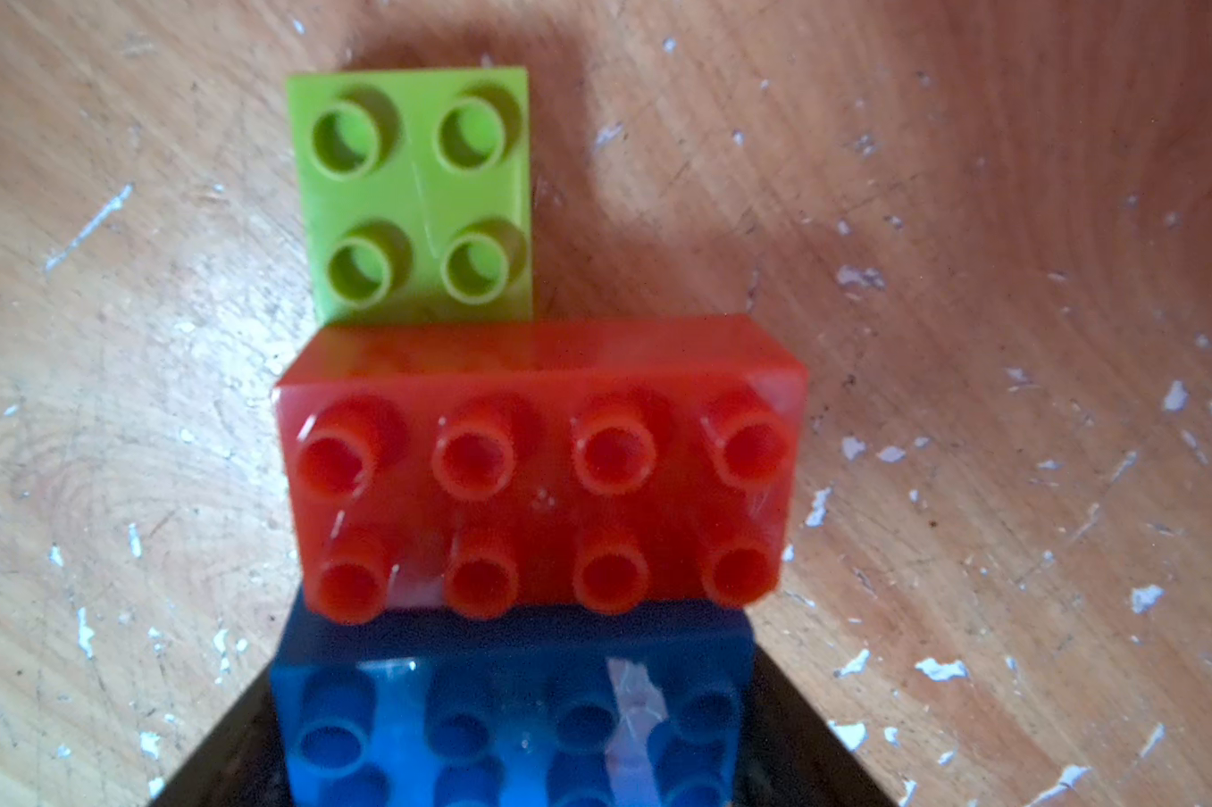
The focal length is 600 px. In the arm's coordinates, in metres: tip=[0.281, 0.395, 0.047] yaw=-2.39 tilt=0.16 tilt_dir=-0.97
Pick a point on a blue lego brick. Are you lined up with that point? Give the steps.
Blue lego brick: at (597, 680)
Where the gripper would land: (527, 678)
Error right in the image ~ 0.009 m
Error up in the image ~ 0.014 m
Image right, in the arm's axes = (cos(yaw), sin(yaw)) = (cos(-2.39), sin(-2.39)) = (-0.731, -0.683)
Image up, in the arm's axes = (-sin(yaw), cos(yaw)) = (0.683, -0.731)
Move = error right * image right + error up * image up = 0.009 * (-0.731, -0.683) + 0.014 * (0.683, -0.731) = (0.003, -0.016) m
Goal = tip + move = (0.281, 0.395) + (0.003, -0.016) = (0.284, 0.379) m
Distance to move = sqrt(0.003**2 + (-0.016)**2) = 0.016 m
Lined up (within 0.02 m)? 0.016 < 0.02, so yes
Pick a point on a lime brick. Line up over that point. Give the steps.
Lime brick: at (412, 141)
Where the gripper would land: (527, 678)
Error right in the image ~ -0.016 m
Error up in the image ~ 0.075 m
Image right, in the arm's axes = (cos(yaw), sin(yaw)) = (cos(-2.39), sin(-2.39)) = (-0.731, -0.683)
Image up, in the arm's axes = (-sin(yaw), cos(yaw)) = (0.683, -0.731)
Move = error right * image right + error up * image up = -0.016 * (-0.731, -0.683) + 0.075 * (0.683, -0.731) = (0.063, -0.044) m
Goal = tip + move = (0.281, 0.395) + (0.063, -0.044) = (0.344, 0.351) m
Distance to move = sqrt(0.063**2 + (-0.044)**2) = 0.077 m
Lined up to begin with (within 0.02 m)? 0.077 >= 0.02, so no
